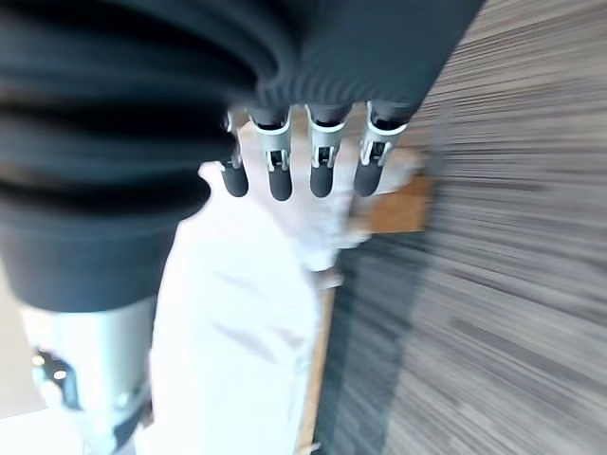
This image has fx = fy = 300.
Q: farther from camera: point (138, 336) than point (598, 410)? (yes/no)
A: No
Q: How far off is point (399, 318) from whoever took this picture? Answer in a sentence.
A: I'd estimate 78.6 cm.
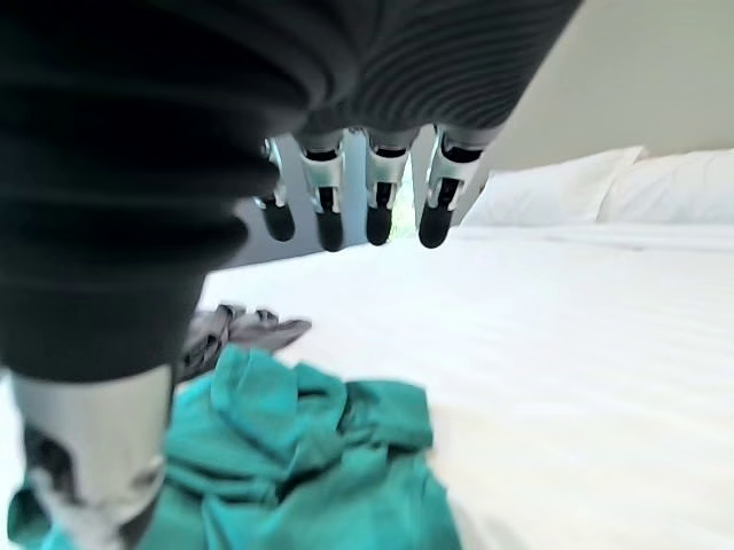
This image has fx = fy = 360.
Q: farther from camera: point (672, 162) than point (473, 57)? (yes/no)
A: Yes
Q: How far off is point (34, 528) from whoever took this picture? Answer in a sentence.
A: I'd estimate 18.1 cm.
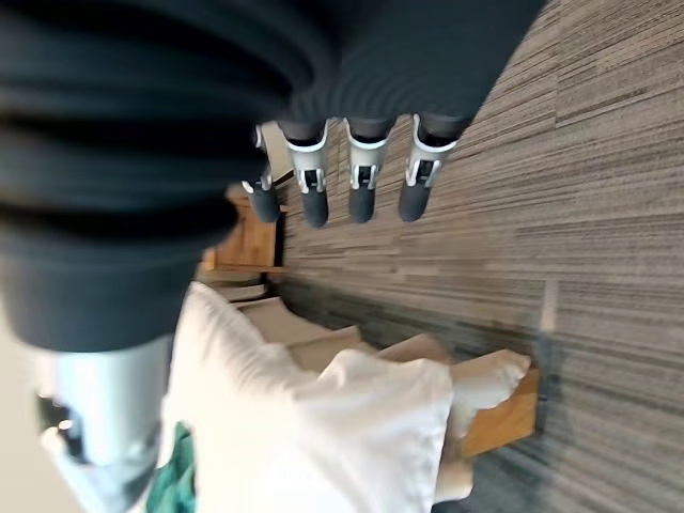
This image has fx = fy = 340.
Q: farther from camera: point (264, 165) than point (359, 182)? (yes/no)
A: No
Q: How far off is point (139, 416) from whoever took this picture? Answer in a sentence.
A: I'd estimate 10.9 cm.
